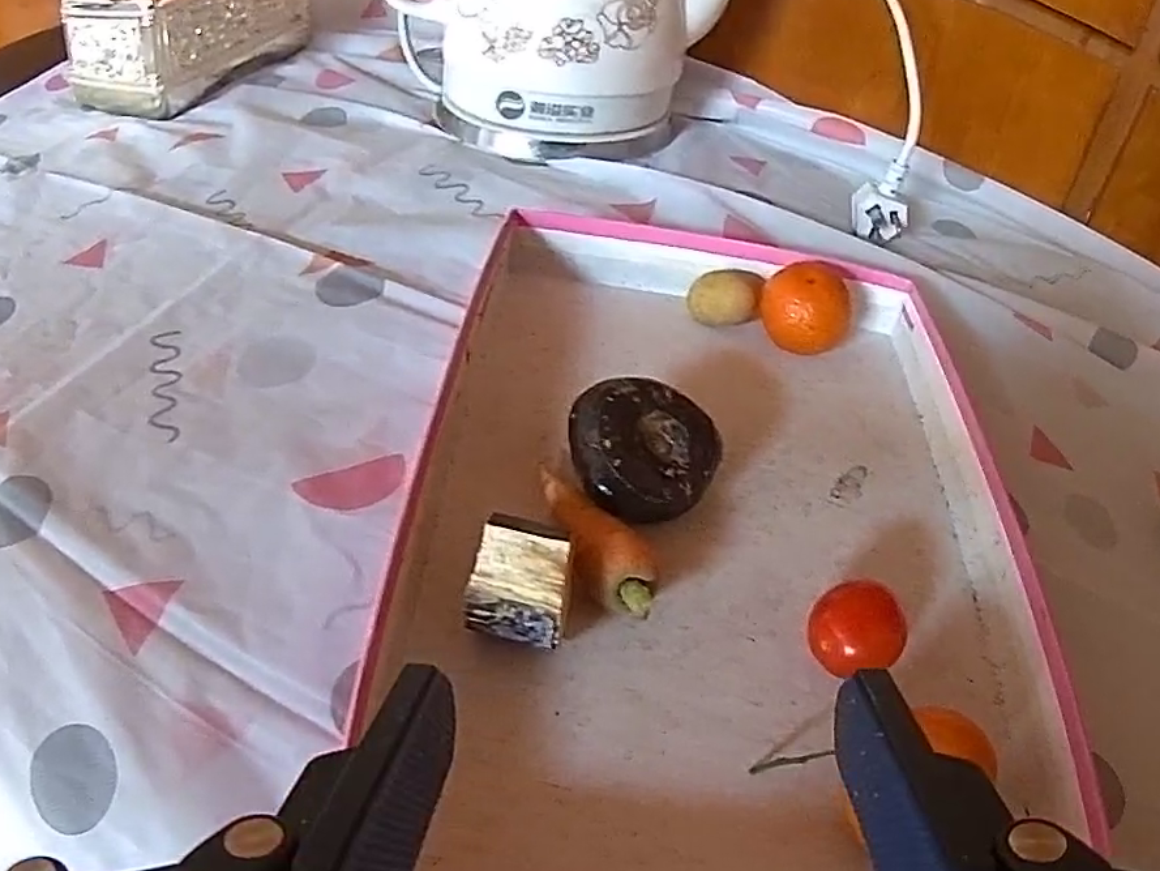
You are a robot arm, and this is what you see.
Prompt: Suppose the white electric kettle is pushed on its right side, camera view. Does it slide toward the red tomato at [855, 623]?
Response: no

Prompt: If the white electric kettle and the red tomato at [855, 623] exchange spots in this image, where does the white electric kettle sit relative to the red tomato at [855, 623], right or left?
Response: right

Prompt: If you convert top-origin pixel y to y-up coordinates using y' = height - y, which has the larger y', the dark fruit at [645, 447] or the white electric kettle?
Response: the white electric kettle

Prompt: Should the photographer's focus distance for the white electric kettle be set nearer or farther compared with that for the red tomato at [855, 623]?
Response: farther

